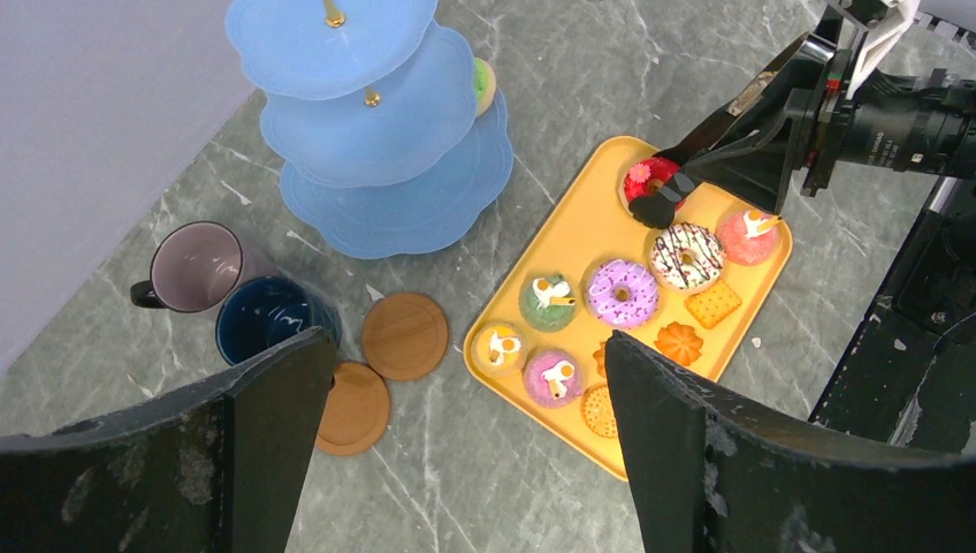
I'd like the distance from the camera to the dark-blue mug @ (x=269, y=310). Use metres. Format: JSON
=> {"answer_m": 0.489}
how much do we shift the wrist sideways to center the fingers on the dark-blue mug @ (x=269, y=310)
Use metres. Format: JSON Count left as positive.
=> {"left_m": 0.210}
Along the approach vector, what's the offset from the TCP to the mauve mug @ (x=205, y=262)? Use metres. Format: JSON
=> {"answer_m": 0.246}
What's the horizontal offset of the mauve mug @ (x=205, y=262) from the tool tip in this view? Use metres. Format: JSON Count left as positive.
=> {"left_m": 0.281}
